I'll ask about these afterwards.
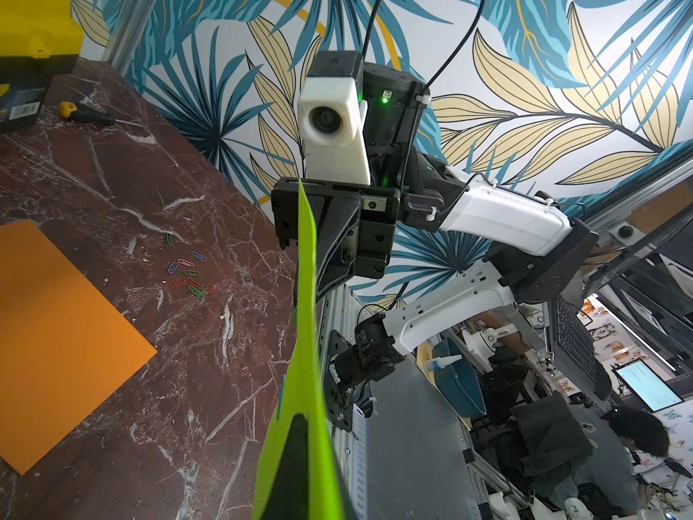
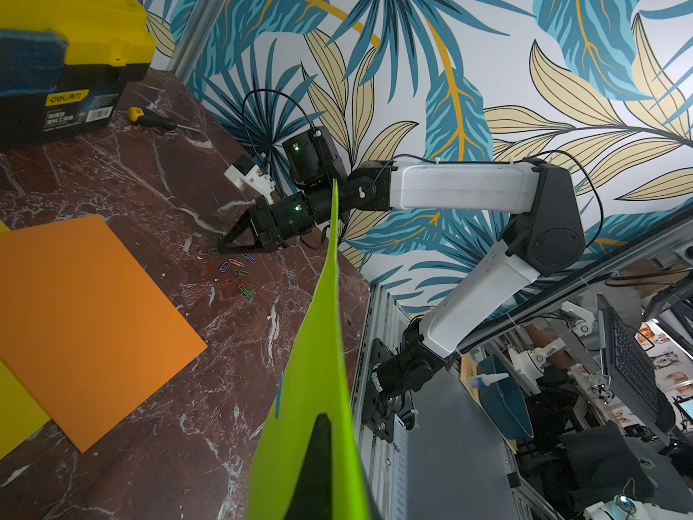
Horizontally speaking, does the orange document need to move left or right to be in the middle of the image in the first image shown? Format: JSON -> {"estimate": "right"}
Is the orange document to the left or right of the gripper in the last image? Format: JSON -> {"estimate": "left"}
